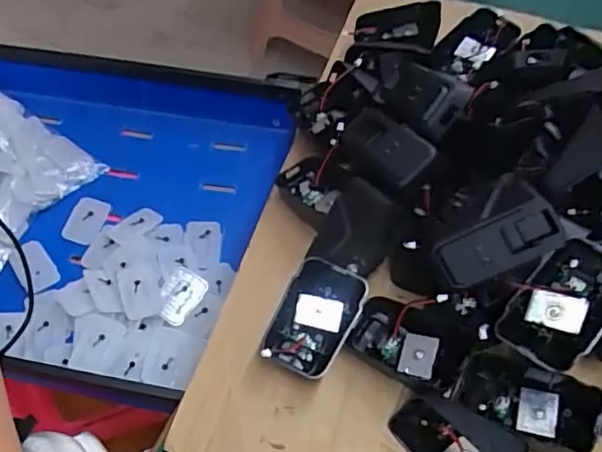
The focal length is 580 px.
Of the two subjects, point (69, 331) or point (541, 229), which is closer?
point (541, 229)

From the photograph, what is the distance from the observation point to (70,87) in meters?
0.830

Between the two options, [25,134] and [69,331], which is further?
[25,134]

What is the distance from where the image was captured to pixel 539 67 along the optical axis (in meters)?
0.461

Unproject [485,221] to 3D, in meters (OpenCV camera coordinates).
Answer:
(0.097, 0.000, 0.344)

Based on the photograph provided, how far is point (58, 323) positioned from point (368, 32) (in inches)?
17.30

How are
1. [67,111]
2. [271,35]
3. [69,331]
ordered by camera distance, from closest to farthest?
[69,331] → [67,111] → [271,35]

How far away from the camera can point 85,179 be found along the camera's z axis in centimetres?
75.6

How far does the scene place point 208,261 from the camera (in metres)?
0.707

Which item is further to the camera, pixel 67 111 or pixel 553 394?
pixel 67 111

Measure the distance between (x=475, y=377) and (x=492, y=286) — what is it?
57mm

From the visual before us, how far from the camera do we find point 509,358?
37.4 cm

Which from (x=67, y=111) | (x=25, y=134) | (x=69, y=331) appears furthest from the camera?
(x=67, y=111)

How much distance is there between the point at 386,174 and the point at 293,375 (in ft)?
0.500

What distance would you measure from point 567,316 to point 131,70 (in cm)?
64.5

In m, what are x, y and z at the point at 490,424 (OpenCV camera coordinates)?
(0.103, 0.113, 0.342)

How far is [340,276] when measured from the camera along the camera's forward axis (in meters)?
0.373

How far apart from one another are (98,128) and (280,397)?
604 mm

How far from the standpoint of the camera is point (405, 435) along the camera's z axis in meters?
0.353

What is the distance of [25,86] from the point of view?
32.66 inches

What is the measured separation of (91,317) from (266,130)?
0.383m

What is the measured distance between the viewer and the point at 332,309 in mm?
373

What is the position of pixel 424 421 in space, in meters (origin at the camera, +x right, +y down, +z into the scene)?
(0.070, 0.118, 0.354)
